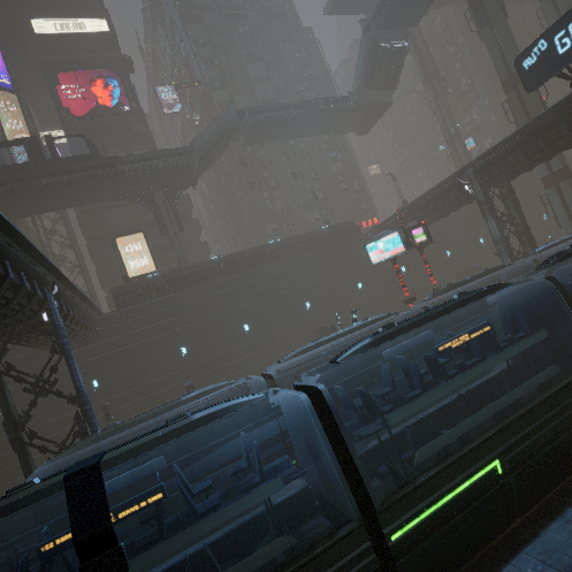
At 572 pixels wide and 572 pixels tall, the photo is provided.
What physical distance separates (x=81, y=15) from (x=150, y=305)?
38.0 meters

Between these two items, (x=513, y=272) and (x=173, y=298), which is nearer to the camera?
(x=513, y=272)

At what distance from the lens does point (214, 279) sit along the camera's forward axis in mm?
32443

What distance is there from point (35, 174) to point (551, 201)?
4238cm

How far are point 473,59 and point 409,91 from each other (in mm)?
14293

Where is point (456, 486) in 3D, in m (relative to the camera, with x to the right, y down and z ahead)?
(3.73, 4.38, 7.69)

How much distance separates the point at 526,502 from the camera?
331 inches

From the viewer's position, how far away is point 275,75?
172 feet

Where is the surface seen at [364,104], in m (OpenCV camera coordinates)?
(8.77, -20.08, 41.40)

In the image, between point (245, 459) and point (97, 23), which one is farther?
point (97, 23)

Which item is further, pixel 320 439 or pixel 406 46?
pixel 406 46

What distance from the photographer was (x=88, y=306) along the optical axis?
25.0m

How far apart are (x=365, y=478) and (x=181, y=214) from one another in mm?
41879

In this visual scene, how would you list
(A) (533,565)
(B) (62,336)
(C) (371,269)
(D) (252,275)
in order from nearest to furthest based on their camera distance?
(A) (533,565)
(B) (62,336)
(D) (252,275)
(C) (371,269)

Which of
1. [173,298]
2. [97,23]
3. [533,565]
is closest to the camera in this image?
[533,565]

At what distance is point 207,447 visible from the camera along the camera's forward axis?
518 inches

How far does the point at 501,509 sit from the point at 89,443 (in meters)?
12.4

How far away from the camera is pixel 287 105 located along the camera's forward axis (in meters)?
38.3

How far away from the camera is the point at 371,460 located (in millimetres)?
9065

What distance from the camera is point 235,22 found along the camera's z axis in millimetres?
50271

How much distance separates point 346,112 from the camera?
42.2 metres

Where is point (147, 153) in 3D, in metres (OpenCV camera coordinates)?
(-11.97, -11.47, 33.29)

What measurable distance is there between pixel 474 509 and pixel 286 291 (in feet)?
87.4
